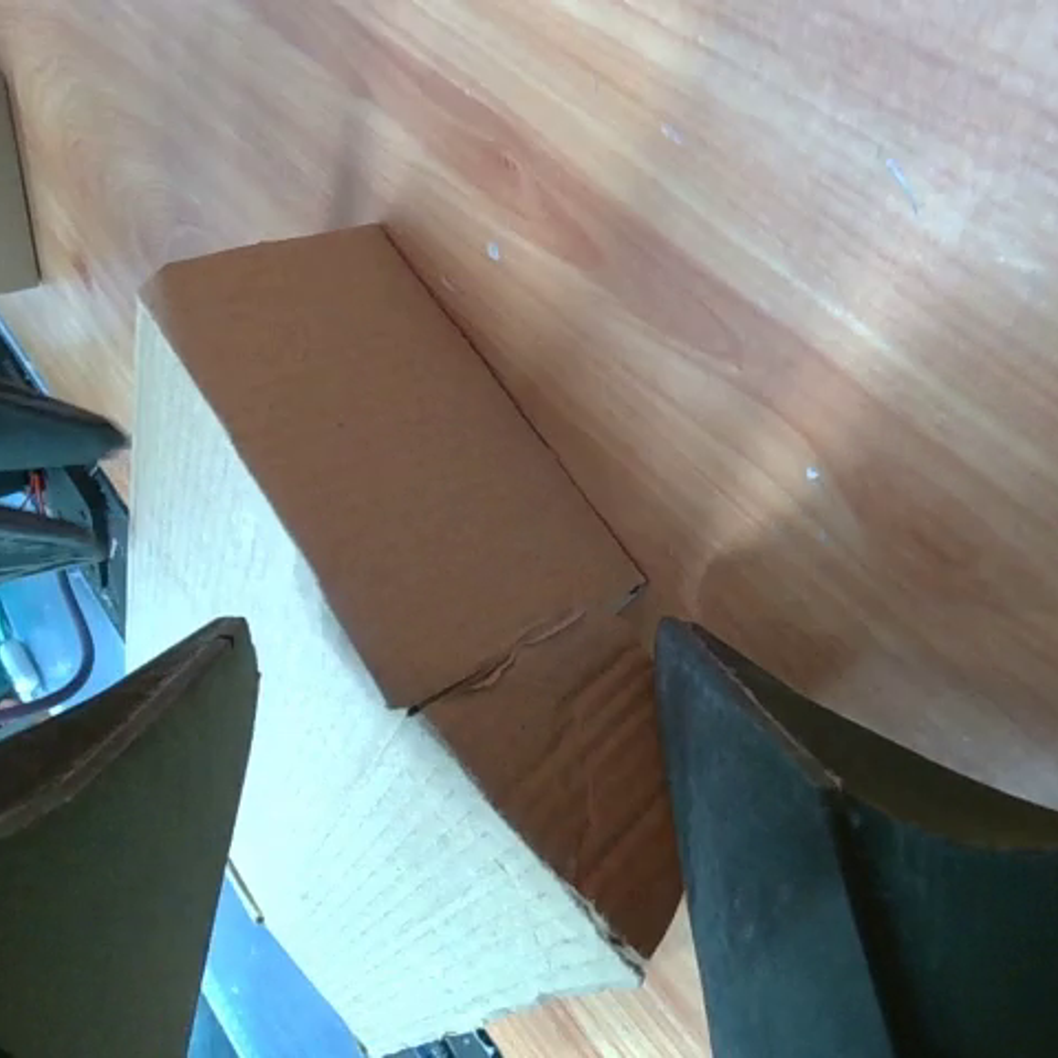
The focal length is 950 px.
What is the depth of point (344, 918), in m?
0.210
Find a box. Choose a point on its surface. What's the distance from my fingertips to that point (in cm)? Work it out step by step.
Where the fingertips would meet: pixel (415, 638), depth ≈ 14.9 cm
Box: pixel (362, 512), depth ≈ 15.6 cm
Ahead = object depth - fingertip depth = 15.6 - 14.9 = 0.7 cm
Right of the fingertips ≈ -0.9 cm
Down from the fingertips ≈ -2.0 cm
Distance = √(ahead² + right² + down²) = √(0.7² + (-0.9)² + (-2.0)²) = 2.3 cm
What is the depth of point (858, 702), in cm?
13.9
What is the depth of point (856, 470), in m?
0.125
